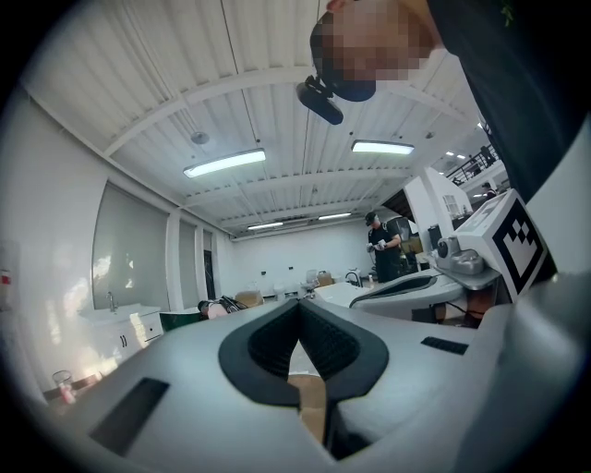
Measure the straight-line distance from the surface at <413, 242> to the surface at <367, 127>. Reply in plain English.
The distance is about 356 cm.

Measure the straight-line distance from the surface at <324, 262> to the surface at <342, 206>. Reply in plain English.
The distance is about 231 cm.

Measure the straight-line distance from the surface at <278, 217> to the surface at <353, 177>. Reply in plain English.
The distance is about 273 cm.

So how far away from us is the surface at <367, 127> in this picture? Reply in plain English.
Approximately 182 cm.

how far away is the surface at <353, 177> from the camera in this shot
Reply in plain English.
308 cm.

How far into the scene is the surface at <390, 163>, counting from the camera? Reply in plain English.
Looks like 286 cm.

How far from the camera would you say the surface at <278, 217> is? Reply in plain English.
479 cm or so.

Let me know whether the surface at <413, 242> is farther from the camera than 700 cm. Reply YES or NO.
NO

